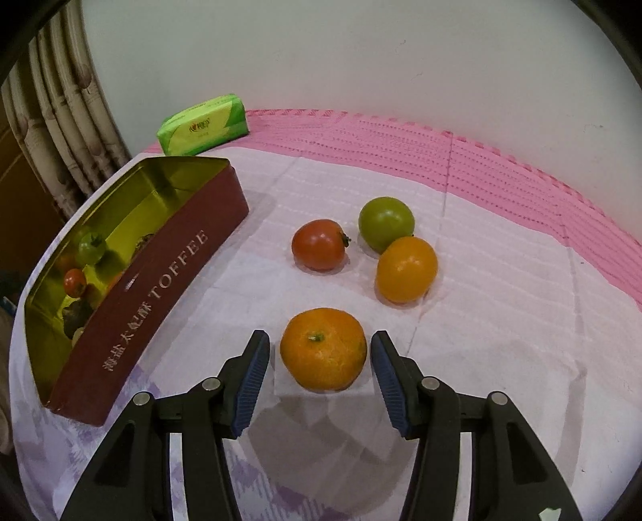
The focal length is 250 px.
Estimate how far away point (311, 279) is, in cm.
15.7
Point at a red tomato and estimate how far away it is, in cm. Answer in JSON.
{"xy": [319, 243], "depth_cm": 14.3}
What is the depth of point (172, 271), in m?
0.145
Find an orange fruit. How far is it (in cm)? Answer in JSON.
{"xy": [324, 348], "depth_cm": 9.9}
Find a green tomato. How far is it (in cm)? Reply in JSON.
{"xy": [386, 219], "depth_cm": 14.3}
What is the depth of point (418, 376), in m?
0.078
